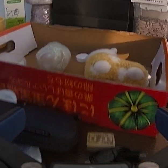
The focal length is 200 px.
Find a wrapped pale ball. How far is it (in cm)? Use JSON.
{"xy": [52, 56], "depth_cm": 34.7}
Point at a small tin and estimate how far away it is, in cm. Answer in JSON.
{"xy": [100, 140], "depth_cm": 21.2}
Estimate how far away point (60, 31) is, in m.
0.468
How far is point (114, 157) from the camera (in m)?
0.190
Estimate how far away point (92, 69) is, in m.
0.301
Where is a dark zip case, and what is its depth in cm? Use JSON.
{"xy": [42, 134], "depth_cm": 17.6}
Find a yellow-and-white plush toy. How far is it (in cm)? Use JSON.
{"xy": [114, 69], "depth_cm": 30.1}
